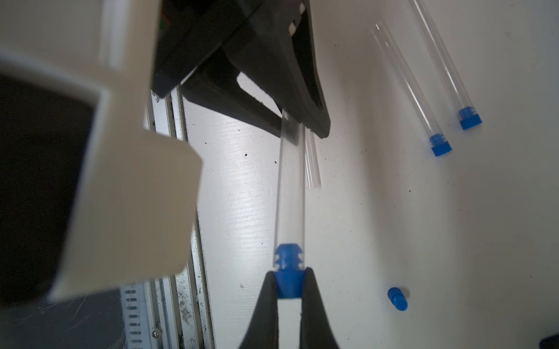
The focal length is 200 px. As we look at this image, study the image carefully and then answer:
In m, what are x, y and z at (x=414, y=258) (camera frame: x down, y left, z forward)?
(0.096, -0.152, 0.229)

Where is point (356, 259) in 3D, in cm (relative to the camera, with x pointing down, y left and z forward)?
(10.0, -8.7, 23.7)

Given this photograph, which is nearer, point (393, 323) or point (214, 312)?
point (393, 323)

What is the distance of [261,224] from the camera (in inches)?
9.86

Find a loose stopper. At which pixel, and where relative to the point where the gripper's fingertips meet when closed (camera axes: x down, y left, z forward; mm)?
(397,299), offset (79, -122, 116)

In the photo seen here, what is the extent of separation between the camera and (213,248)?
0.260 metres

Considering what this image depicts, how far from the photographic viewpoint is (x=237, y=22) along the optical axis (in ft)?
0.218

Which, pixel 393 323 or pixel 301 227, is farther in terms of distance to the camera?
pixel 393 323

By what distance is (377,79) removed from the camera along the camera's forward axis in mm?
229

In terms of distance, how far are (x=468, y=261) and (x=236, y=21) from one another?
1.013 ft

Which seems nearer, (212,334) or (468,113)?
(468,113)

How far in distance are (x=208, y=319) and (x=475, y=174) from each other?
36.7 cm

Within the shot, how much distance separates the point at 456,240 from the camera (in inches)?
8.77

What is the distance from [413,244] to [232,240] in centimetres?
22.0

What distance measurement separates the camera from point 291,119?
0.364 ft

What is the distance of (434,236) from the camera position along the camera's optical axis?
22.5cm

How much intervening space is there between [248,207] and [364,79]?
0.202 metres

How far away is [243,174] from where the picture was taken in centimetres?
25.2

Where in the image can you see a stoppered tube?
(408,87)
